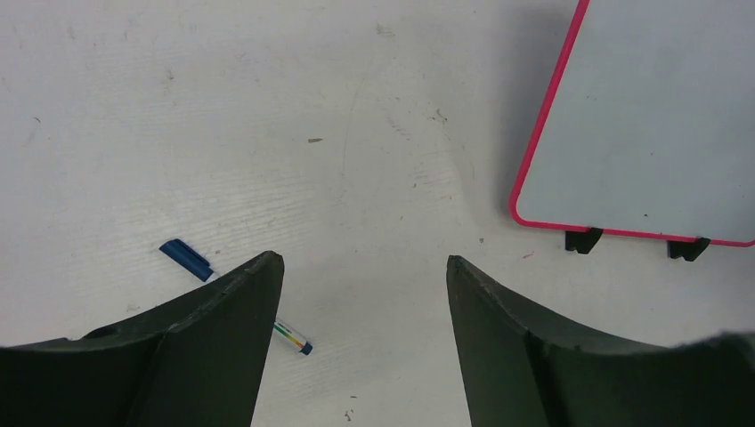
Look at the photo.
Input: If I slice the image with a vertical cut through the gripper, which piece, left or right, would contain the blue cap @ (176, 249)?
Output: left
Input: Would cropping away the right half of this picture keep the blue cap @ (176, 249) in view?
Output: yes
